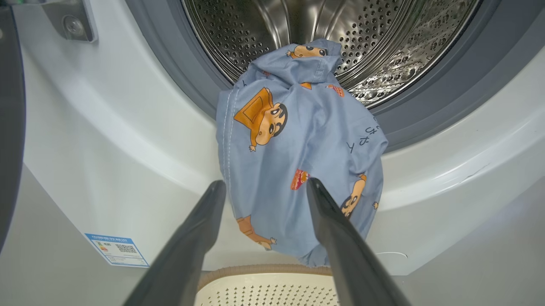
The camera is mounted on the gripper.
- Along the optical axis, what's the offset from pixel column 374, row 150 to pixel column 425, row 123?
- 26 mm.
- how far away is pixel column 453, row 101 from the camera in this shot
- 188 mm.
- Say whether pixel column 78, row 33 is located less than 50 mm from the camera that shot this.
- No.
